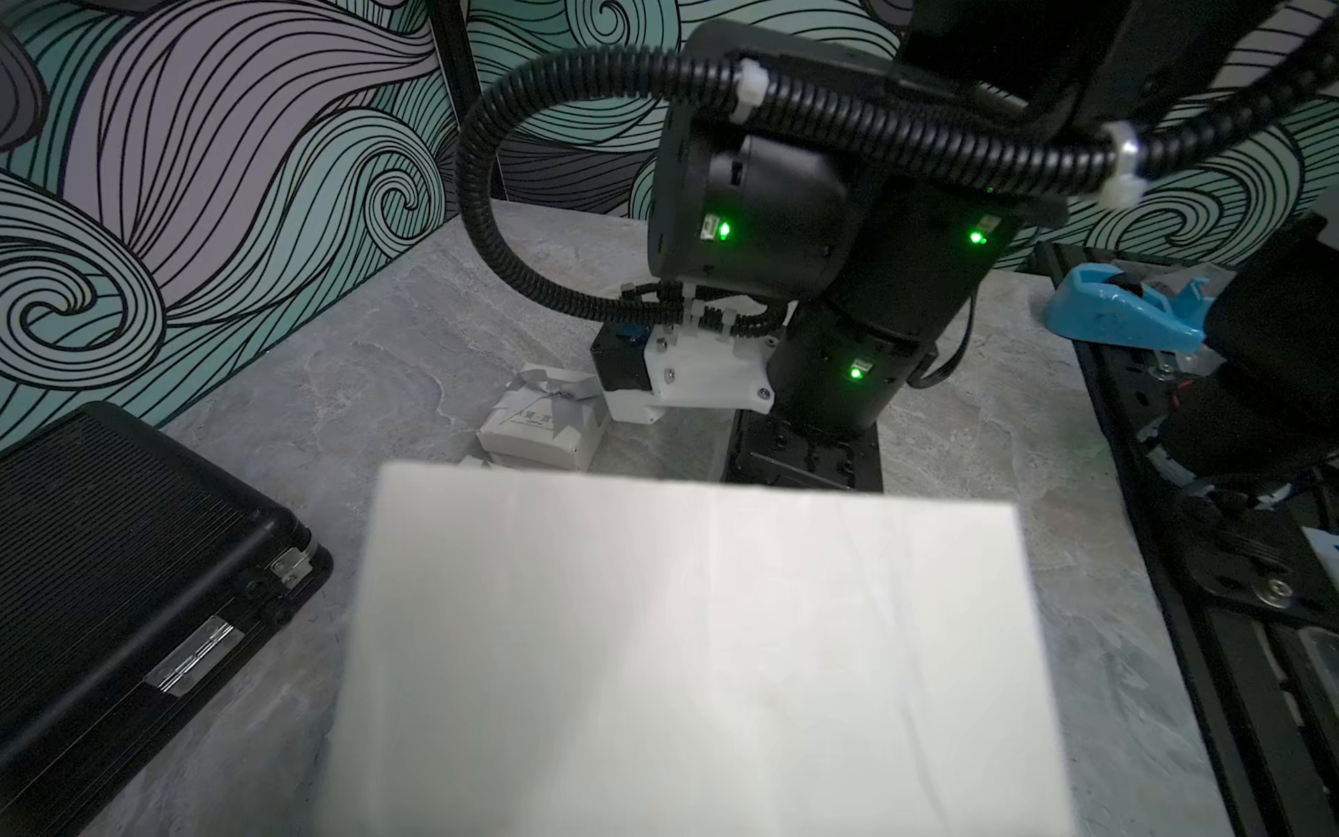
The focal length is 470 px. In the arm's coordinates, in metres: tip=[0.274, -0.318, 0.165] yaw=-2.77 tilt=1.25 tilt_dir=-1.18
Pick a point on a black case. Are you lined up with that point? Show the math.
Black case: at (160, 568)
Where the gripper would land if it went straight down: (661, 692)
Gap right in the image ≈ -0.253 m
Gap up in the image ≈ 0.085 m
Image right, in the arm's axes = (cos(yaw), sin(yaw)) = (cos(-2.77), sin(-2.77)) = (-0.932, -0.363)
Image up, in the arm's axes = (-sin(yaw), cos(yaw)) = (0.363, -0.932)
Move = gap right × image right + gap up × image up = -0.253 × (-0.932, -0.363) + 0.085 × (0.363, -0.932) = (0.267, 0.013) m
Target = tip + move = (0.274, -0.318) + (0.267, 0.013) = (0.541, -0.305) m
Distance to move = √(0.267² + 0.013²) = 0.267 m
Lined up (within 0.02 m)? 0.267 ≥ 0.02, so no
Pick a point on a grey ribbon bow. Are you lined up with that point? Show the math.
Grey ribbon bow: at (574, 396)
Where the gripper would land if it went straight down: (661, 692)
Gap right in the image ≈ -0.069 m
Gap up in the image ≈ 0.217 m
Image right, in the arm's axes = (cos(yaw), sin(yaw)) = (cos(-2.77), sin(-2.77)) = (-0.932, -0.363)
Image up, in the arm's axes = (-sin(yaw), cos(yaw)) = (0.363, -0.932)
Move = gap right × image right + gap up × image up = -0.069 × (-0.932, -0.363) + 0.217 × (0.363, -0.932) = (0.143, -0.177) m
Target = tip + move = (0.274, -0.318) + (0.143, -0.177) = (0.417, -0.495) m
Distance to move = √(0.143² + (-0.177)²) = 0.228 m
Lined up (within 0.02 m)? 0.228 ≥ 0.02, so no
